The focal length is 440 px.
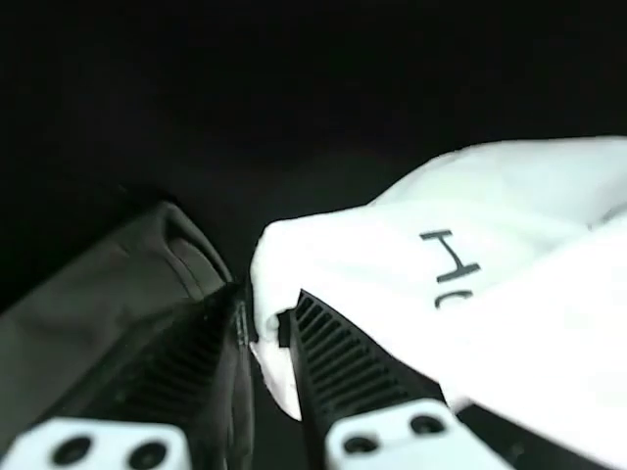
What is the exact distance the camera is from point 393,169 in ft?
0.702

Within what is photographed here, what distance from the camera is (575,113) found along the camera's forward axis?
201 mm

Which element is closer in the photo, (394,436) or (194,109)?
(394,436)

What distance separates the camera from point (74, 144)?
22.5 cm

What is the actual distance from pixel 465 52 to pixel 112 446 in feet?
0.660

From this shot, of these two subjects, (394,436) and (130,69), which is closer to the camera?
(394,436)

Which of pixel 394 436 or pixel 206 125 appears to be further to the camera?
pixel 206 125

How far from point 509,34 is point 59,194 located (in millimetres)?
229

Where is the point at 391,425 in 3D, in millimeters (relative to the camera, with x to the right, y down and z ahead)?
(15, 32, 74)

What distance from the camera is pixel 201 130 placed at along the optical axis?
8.58 inches

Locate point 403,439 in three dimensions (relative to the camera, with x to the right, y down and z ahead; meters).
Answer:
(0.016, 0.034, 0.072)

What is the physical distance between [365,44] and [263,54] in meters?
0.048

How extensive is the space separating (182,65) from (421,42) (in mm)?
112

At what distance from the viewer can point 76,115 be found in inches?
8.74

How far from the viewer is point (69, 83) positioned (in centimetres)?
21.9

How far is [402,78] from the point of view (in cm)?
20.5

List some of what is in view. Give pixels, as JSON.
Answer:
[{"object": "white shirt", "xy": [470, 275]}]

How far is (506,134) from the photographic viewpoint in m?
0.207
